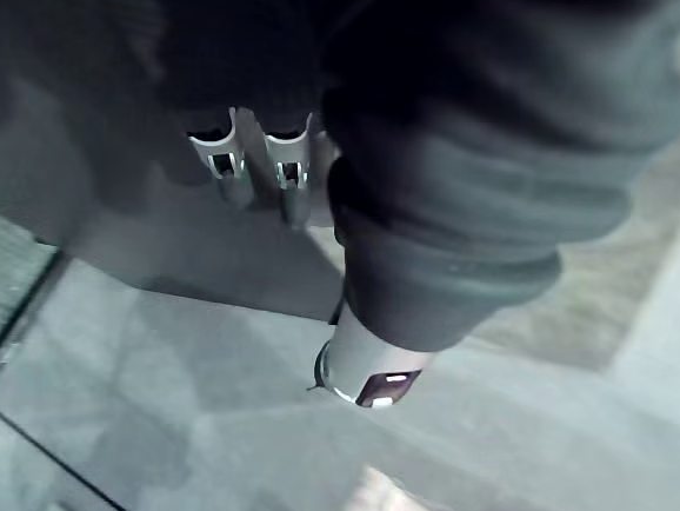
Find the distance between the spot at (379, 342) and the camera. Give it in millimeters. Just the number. 98
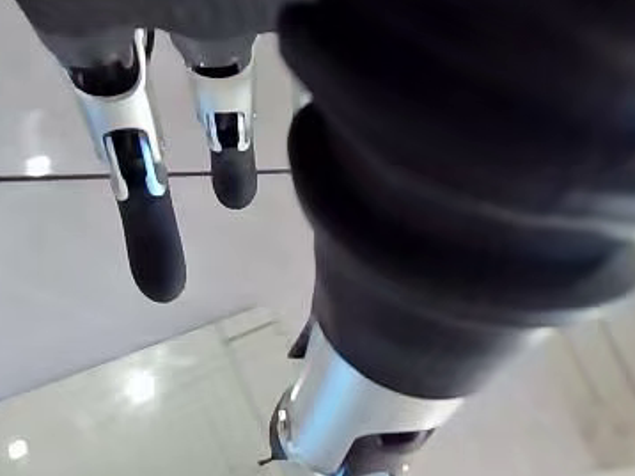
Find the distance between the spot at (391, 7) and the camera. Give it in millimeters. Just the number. 52
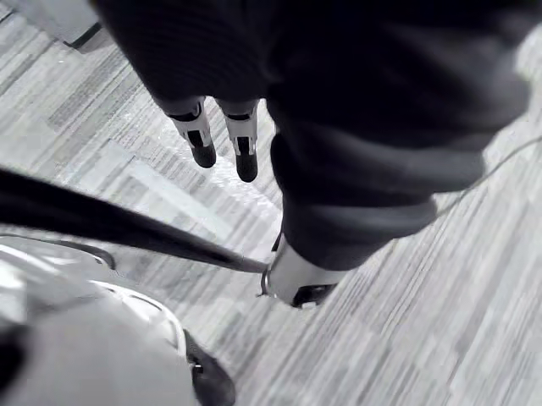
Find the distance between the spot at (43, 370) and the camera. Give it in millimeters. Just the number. 127
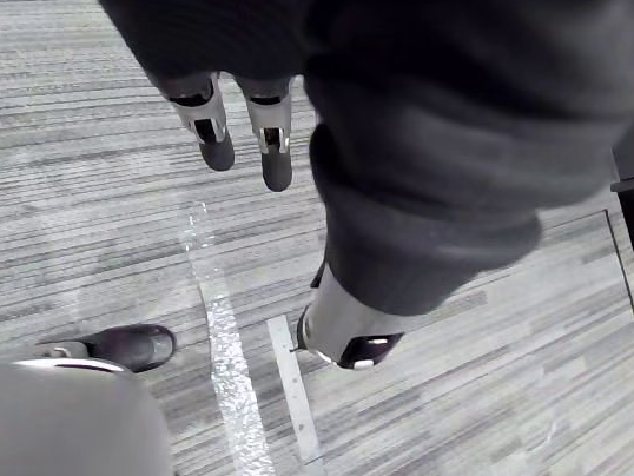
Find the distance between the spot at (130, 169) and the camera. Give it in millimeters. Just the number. 526
